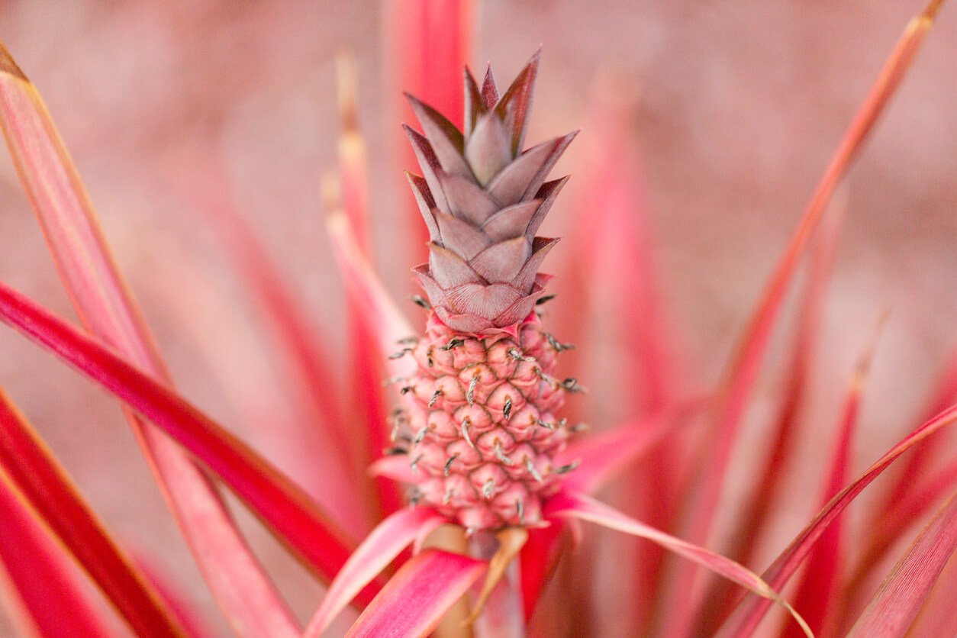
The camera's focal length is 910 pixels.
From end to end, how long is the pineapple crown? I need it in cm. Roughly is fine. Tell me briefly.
About 8 centimetres.

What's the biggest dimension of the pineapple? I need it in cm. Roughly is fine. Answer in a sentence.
That's around 15 centimetres.

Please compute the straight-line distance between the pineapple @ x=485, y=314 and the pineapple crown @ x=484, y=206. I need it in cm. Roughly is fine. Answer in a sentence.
It's about 4 centimetres.

